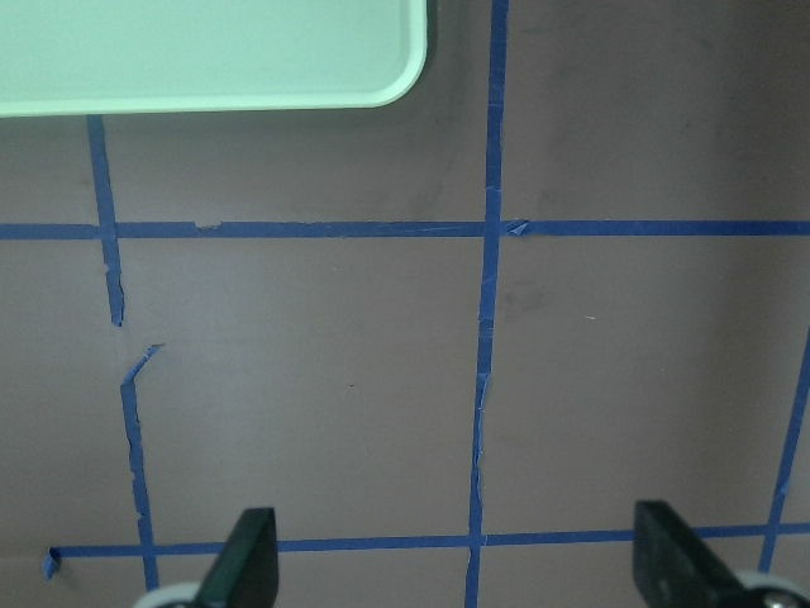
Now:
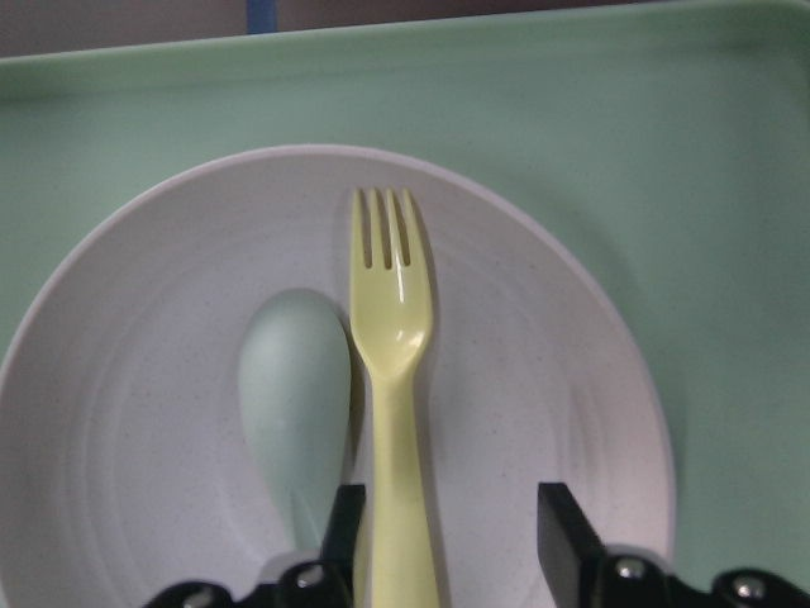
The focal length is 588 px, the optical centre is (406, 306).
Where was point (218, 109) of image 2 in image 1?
out of view
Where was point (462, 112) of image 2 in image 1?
out of view
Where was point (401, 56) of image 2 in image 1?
out of view
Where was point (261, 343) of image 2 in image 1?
out of view
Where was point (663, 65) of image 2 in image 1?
out of view
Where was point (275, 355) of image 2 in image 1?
out of view
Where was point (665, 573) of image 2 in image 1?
on the gripper
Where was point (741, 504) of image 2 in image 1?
out of view
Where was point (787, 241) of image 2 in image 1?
out of view
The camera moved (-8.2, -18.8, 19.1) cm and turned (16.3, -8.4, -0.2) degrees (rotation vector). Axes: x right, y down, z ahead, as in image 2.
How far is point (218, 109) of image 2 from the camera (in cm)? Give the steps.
Match in image 1: out of view, so can't triangulate
Estimated depth: about 19.9 cm
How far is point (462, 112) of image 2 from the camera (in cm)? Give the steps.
Match in image 1: out of view, so can't triangulate
Estimated depth: about 19.1 cm
